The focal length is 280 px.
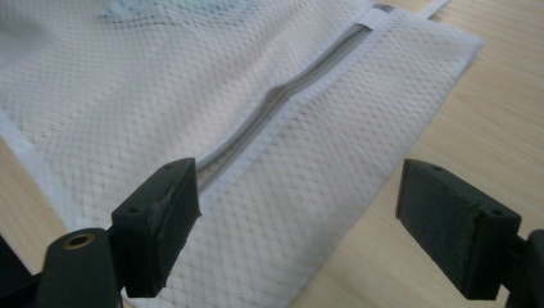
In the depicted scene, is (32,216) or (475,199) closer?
(475,199)

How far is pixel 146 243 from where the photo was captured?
0.210 ft

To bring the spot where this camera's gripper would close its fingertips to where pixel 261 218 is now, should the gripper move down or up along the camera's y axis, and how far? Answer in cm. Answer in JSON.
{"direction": "down", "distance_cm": 3.1}

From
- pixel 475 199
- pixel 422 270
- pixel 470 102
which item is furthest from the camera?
pixel 470 102

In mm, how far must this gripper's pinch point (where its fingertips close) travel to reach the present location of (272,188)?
58

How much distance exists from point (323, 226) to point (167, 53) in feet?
0.589

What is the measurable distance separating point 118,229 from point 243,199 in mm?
103

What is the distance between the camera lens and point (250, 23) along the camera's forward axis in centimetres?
23.7

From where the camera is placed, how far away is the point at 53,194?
17.2 cm

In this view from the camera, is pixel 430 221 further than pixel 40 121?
No

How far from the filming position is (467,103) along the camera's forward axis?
0.198 metres

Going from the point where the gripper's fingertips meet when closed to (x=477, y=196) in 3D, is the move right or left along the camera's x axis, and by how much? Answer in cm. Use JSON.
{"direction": "right", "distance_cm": 4.5}

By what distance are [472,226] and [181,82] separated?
0.648 feet

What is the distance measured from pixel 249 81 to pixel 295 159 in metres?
0.074

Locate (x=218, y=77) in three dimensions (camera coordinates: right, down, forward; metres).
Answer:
(-0.040, -0.058, 0.211)

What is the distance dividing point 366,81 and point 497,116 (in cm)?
9.2

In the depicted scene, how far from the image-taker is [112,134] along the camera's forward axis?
191mm

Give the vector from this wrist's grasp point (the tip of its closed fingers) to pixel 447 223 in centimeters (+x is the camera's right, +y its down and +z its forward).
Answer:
(4.0, 1.3, -3.6)

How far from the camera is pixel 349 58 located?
0.712ft

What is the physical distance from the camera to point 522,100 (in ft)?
0.647

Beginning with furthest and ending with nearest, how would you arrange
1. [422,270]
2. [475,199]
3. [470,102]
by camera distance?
[470,102] > [422,270] > [475,199]

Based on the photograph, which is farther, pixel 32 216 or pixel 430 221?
pixel 32 216

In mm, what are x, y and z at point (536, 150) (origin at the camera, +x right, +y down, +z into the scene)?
(171, -2, 179)

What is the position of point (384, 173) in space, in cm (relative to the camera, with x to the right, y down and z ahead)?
(7.0, 1.2, 17.2)

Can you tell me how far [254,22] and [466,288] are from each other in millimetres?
231

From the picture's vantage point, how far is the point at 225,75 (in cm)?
21.2

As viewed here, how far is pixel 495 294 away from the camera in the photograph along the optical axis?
0.070 meters
